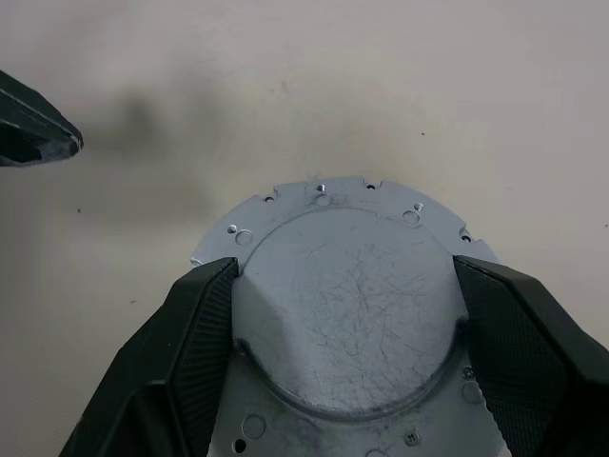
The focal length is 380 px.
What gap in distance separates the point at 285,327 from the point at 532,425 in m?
0.051

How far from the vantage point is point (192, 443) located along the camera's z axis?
6.4 centimetres

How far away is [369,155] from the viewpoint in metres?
0.167

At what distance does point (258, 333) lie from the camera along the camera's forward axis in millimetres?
88

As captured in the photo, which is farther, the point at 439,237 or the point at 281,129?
the point at 281,129

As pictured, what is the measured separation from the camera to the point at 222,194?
0.161 meters

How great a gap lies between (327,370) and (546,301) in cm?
4.6

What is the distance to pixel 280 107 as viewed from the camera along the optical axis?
0.183 m

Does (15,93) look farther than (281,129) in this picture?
No

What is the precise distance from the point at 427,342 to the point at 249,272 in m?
0.046

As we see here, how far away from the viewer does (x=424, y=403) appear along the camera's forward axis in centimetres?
8.1

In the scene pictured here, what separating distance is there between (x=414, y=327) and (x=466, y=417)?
0.83 inches

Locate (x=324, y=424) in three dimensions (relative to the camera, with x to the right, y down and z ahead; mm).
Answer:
(5, 41, 78)

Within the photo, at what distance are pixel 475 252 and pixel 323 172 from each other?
80 millimetres

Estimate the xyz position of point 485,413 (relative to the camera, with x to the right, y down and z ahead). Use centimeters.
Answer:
(4.1, 4.0, 8.1)

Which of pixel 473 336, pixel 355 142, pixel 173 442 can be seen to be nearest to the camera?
pixel 173 442

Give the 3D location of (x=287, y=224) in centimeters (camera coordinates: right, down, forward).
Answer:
(-0.3, -0.1, 10.4)

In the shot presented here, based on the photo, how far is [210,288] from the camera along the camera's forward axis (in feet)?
0.258

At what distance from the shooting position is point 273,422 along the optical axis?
0.261ft

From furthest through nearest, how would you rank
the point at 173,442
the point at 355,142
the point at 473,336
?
the point at 355,142 > the point at 473,336 > the point at 173,442

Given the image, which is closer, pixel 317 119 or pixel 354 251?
pixel 354 251

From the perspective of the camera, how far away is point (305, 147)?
0.172 m

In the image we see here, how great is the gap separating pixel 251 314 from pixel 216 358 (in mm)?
15
